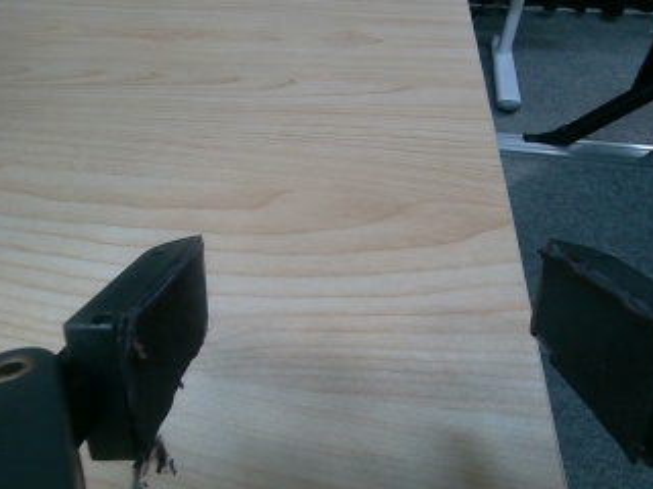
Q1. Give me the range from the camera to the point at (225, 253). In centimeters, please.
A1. 16.2

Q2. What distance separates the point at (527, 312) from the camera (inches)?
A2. 5.6

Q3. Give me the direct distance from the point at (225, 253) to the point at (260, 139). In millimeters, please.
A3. 74

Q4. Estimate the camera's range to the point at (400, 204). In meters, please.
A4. 0.179

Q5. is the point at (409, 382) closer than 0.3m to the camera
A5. Yes.

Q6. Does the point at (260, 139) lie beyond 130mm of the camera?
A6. Yes.

